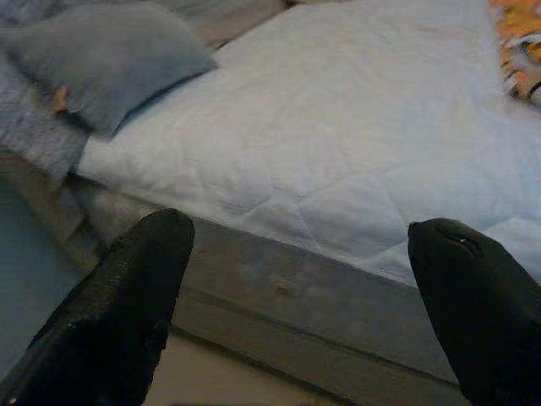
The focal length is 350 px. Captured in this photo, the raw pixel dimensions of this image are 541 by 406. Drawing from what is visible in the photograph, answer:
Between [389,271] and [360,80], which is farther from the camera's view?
[360,80]

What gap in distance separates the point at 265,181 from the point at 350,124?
16.4cm

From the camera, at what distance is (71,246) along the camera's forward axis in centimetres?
81.6

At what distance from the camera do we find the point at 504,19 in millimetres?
745

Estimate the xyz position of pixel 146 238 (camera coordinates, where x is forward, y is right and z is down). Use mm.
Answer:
(78, -29, 8)

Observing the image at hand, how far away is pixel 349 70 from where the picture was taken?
2.327 ft

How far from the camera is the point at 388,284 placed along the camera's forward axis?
441 mm

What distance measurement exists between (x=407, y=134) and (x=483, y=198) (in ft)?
0.469

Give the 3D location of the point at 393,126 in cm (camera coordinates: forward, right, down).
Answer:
(51.2, 17.7, -11.6)

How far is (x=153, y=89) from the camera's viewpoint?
750mm

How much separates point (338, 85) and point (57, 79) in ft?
1.723

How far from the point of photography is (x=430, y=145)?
0.462 meters

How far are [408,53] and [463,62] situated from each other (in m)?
0.123

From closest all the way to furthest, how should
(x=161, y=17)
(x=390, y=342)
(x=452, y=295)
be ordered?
(x=452, y=295) → (x=390, y=342) → (x=161, y=17)

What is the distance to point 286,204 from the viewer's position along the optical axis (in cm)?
48.1

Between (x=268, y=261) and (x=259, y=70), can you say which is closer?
(x=268, y=261)

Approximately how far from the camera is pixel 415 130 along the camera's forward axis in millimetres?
494

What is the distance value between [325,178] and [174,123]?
34.4 cm

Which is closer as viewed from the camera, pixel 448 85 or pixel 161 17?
pixel 448 85

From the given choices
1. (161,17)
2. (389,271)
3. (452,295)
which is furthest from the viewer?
(161,17)

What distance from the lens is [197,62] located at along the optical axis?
841mm

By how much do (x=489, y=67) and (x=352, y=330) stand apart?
512 millimetres

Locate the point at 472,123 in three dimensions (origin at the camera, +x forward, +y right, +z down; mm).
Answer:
(477, 277, -113)
